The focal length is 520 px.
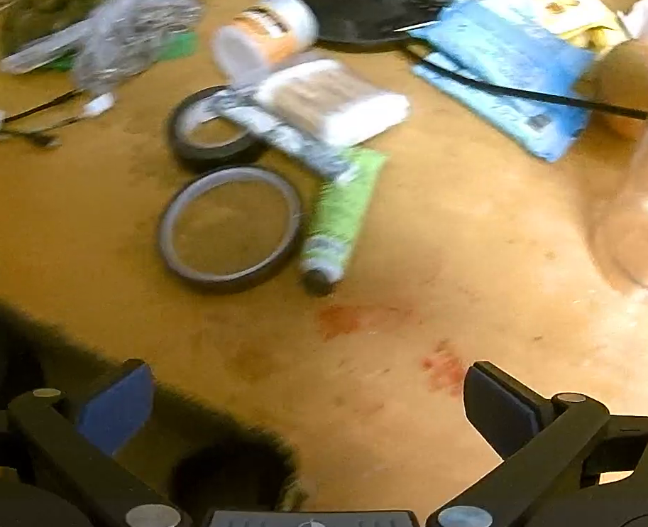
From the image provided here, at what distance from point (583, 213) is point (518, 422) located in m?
0.244

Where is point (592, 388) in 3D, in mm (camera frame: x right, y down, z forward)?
(137, 64, 248)

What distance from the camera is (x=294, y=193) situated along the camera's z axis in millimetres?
307

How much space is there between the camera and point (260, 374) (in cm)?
26.4

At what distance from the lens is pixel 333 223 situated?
281mm

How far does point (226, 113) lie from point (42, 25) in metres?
0.230

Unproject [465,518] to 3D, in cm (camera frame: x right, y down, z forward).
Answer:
(1.8, 3.2, 6.2)

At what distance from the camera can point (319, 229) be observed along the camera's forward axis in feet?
0.924

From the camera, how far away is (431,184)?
1.048 ft

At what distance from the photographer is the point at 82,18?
41.0cm

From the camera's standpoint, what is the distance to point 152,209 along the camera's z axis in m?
0.326

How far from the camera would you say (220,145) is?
326 mm

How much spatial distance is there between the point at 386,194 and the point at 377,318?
0.080m

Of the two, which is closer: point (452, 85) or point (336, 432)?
point (336, 432)

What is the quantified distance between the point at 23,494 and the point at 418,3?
1.408ft

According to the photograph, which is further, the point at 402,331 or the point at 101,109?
the point at 101,109

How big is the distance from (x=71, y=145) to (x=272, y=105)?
6.32 inches

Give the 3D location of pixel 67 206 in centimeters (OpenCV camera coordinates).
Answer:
(-17.0, -3.8, 33.3)

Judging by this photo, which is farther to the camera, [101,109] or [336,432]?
[101,109]

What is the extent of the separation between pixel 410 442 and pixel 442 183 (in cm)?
15.5

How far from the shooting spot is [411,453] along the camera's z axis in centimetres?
23.9
